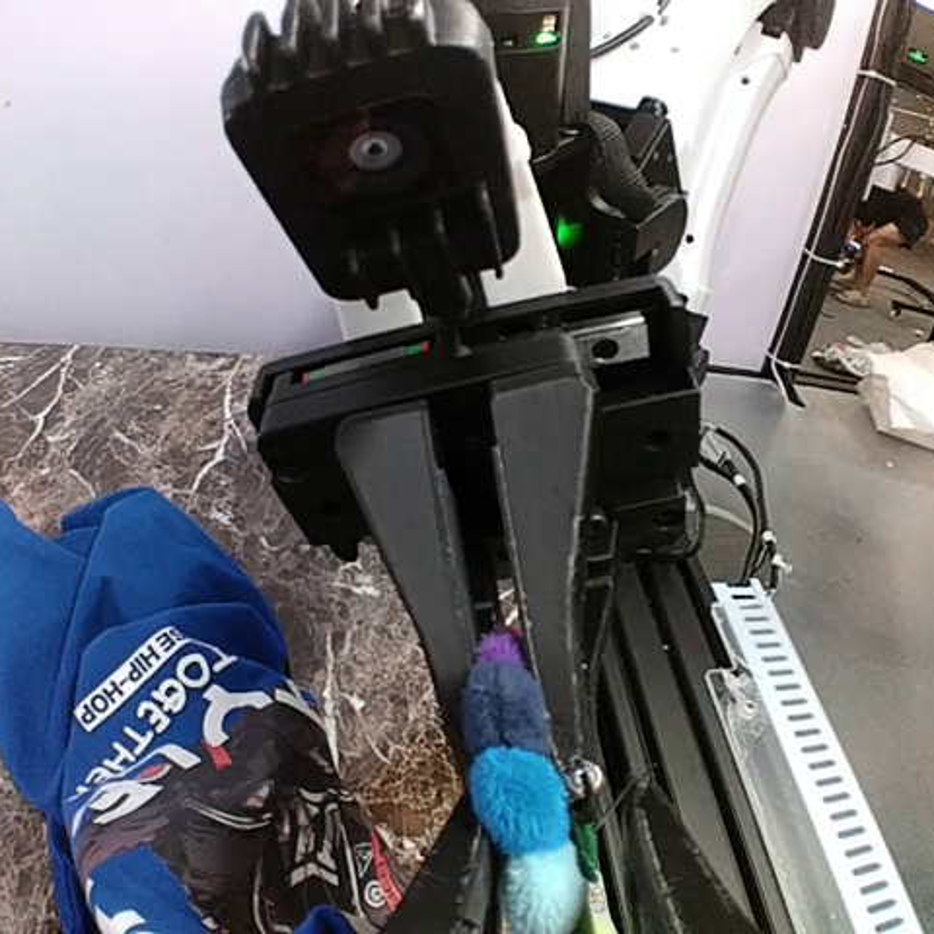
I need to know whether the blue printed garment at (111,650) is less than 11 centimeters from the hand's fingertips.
No
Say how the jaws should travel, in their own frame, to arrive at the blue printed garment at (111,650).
17.5 centimeters to the left; 7.6 centimeters down; 11.4 centimeters forward
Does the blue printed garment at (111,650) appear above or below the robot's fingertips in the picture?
Above
